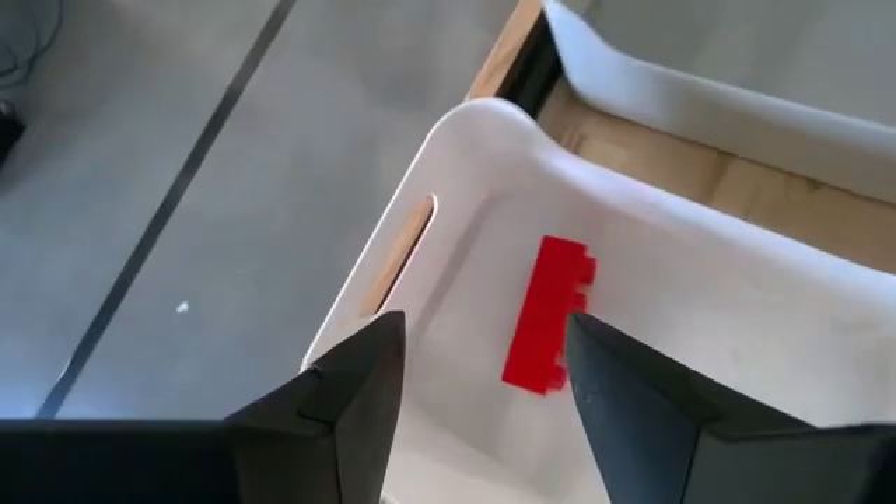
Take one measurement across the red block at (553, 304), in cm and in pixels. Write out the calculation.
Physical span ≈ 6.4 cm
Endpoints: (529, 390), (572, 241)
Apparent span = √((572 - 529)² + (390 - 241)²) = 155 px
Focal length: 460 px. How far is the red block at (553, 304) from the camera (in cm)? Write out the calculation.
Distance from the camera = focal length · physical span / apparent span = 460 · 6.4 / 155 = 19.0 cm
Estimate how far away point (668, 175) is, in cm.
21.6
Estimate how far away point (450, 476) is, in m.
0.19
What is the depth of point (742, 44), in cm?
21.5
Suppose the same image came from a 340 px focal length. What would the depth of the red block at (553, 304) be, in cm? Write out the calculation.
Distance from the camera = focal length · physical span / apparent span = 340 · 6.4 / 155 = 14.0 cm
